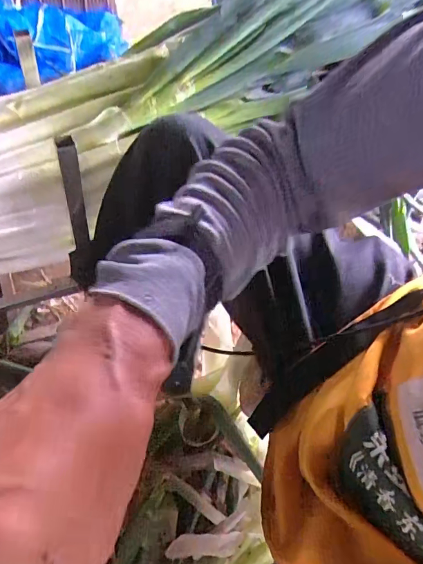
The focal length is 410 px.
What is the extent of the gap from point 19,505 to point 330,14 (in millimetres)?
663

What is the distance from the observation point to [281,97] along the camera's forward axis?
629 mm

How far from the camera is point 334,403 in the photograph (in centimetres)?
37.7

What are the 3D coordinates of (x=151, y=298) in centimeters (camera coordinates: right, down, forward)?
(-2.9, 0.9, 19.0)

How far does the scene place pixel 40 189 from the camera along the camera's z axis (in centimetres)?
56.5

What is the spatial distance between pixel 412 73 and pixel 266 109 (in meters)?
0.40

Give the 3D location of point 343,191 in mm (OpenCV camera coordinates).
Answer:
(91, -60, 307)

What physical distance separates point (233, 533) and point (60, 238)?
0.53 m

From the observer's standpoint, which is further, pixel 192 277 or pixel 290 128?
pixel 290 128

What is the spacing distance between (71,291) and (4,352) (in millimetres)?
216

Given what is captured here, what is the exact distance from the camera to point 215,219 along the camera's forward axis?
0.839ft

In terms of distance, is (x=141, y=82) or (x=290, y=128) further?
(x=141, y=82)

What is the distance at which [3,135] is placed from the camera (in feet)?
1.85

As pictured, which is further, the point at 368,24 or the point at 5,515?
the point at 368,24

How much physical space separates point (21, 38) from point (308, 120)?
0.61m

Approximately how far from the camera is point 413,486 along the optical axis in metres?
0.31

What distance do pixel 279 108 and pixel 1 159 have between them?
1.305 ft

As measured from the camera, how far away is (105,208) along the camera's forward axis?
0.61 meters

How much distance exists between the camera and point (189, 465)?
0.55m

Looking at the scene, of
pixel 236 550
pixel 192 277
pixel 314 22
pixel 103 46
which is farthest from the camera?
pixel 103 46

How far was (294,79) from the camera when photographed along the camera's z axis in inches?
24.78

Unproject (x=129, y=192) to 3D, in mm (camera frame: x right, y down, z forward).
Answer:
(-119, -123, 589)

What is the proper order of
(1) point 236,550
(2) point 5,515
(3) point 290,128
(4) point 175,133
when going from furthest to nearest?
(1) point 236,550 > (4) point 175,133 > (3) point 290,128 > (2) point 5,515
